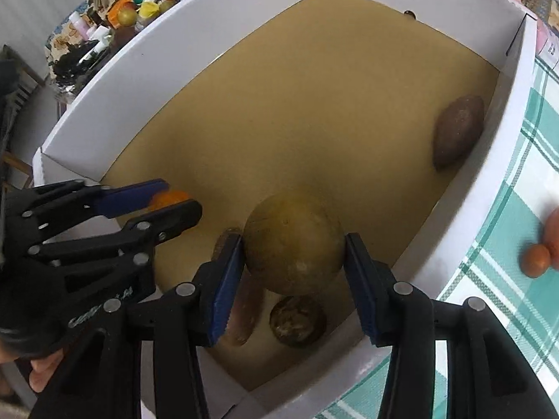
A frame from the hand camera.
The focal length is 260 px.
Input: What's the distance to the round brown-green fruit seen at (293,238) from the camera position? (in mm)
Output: 97
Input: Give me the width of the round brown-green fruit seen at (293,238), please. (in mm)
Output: 43
